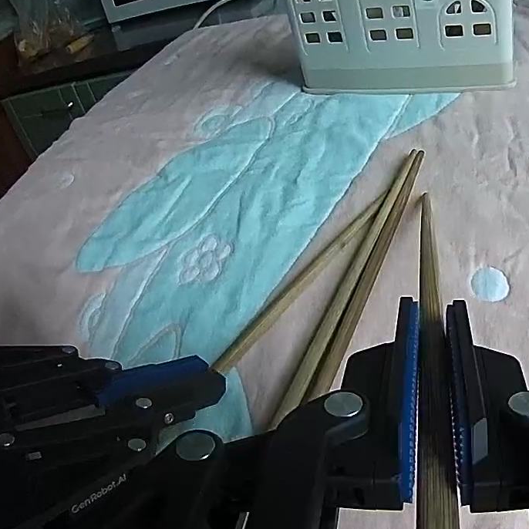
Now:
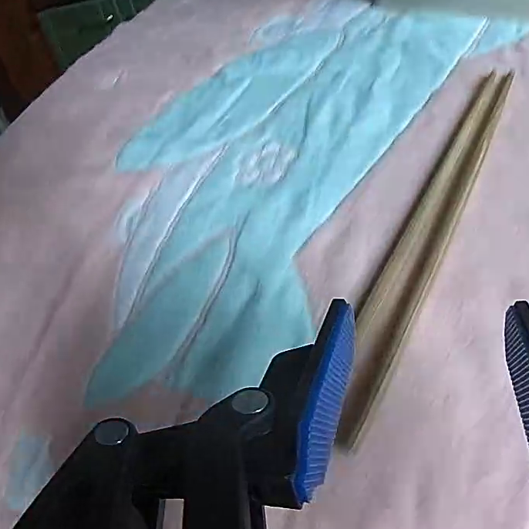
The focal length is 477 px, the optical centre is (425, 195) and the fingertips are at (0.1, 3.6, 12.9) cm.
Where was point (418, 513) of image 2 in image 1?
out of view
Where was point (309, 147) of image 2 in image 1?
[242, 243]
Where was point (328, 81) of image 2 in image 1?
[259, 174]
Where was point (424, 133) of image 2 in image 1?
[345, 219]
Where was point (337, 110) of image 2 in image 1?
[266, 204]
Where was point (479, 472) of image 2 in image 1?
out of view
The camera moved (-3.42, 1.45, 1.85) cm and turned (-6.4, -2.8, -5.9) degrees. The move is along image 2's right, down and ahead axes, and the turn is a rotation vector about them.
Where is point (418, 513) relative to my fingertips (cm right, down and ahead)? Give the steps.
Same point in image 1: out of view, so can't triangulate
Estimated depth ~ 13.3 cm
Right of the camera ~ -0.2 cm
Down from the camera ~ 10.6 cm
Offset = (right, down, depth) - fingertips = (-0.2, 10.6, 13.3) - (0.1, 3.6, 12.9) = (-0.3, 7.0, 0.4) cm
Would closing now pinch that exact spot? no
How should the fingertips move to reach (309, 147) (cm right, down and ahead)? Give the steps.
Same point in image 1: (242, 243)
Lens distortion: too large to triangulate
Estimated depth ~ 26.6 cm
Right of the camera = (x - centre x) * depth / focal length = (309 - 425) * 26.6 / 477 = -6.5 cm
Down from the camera = (y - centre y) * depth / focal length = (147 - 195) * 26.6 / 477 = -2.7 cm
Offset = (right, down, depth) - fingertips = (-6.5, -2.7, 26.6) - (0.1, 3.6, 12.9) = (-6.6, -6.3, 13.7) cm
Would closing now pinch that exact spot? no
